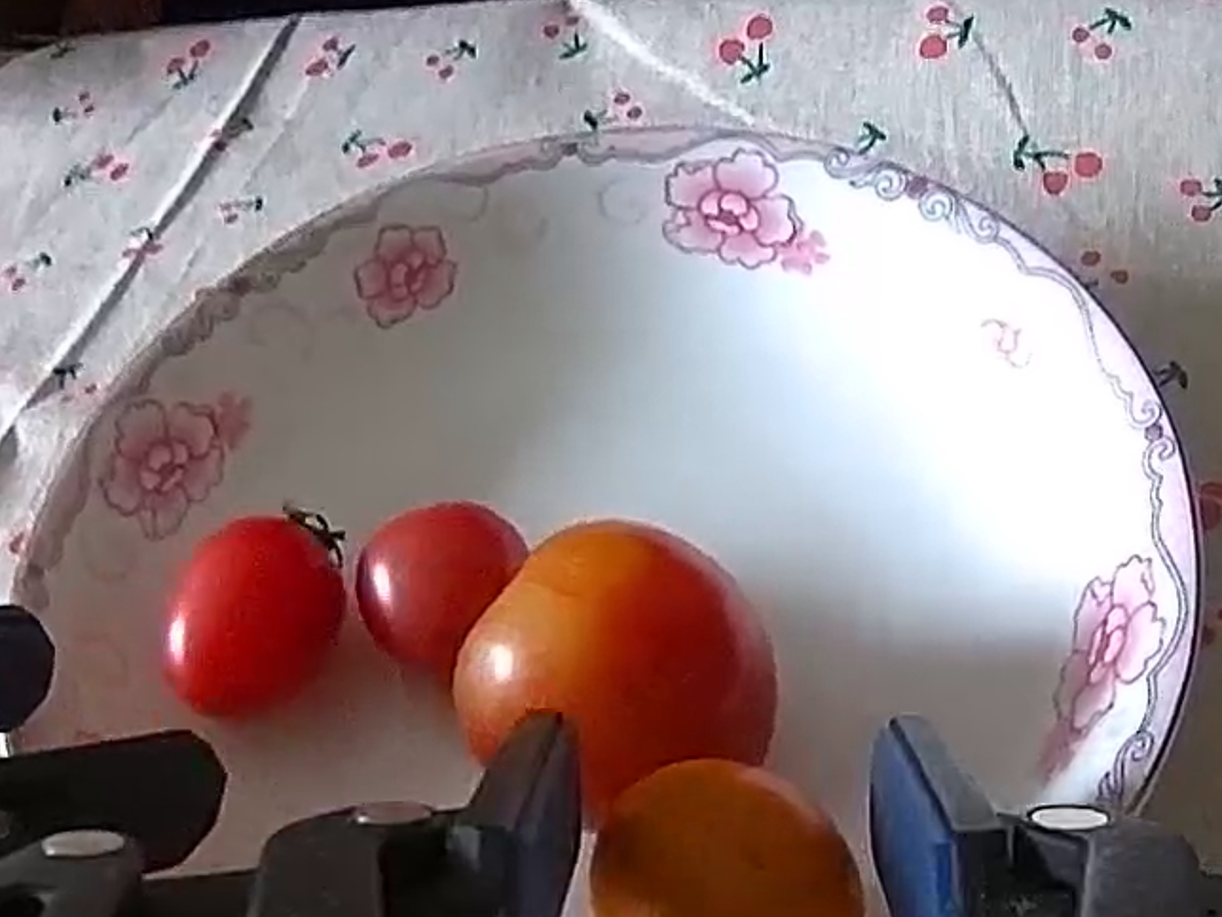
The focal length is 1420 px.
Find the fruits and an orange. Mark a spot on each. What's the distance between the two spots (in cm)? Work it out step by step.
Fruits: pixel (615, 642), depth ≈ 17.9 cm
Orange: pixel (729, 898), depth ≈ 15.6 cm
Offset in the image plane ≈ 3.0 cm
Depth offset = 17.9 - 15.6 = 2.3 cm
Distance = sqrt(offset in the image plane^2 + depth offset^2) = sqrt(3.0^2 + 2.3^2) = 3.8 cm
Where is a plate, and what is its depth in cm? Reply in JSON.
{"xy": [862, 338], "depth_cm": 24.9}
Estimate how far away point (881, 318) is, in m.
0.248
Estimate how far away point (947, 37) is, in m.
0.305
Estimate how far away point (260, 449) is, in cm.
24.6
